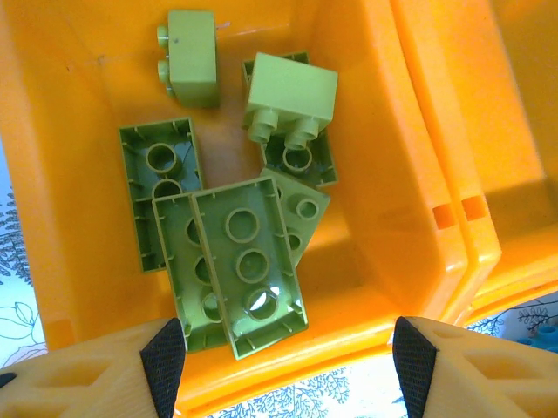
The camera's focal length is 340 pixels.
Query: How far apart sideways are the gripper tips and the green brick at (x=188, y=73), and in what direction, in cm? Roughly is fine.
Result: Best guess: 4 cm to the left.
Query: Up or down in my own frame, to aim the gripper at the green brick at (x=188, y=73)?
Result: The gripper should go up.
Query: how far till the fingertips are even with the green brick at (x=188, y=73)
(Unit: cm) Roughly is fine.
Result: About 8 cm.
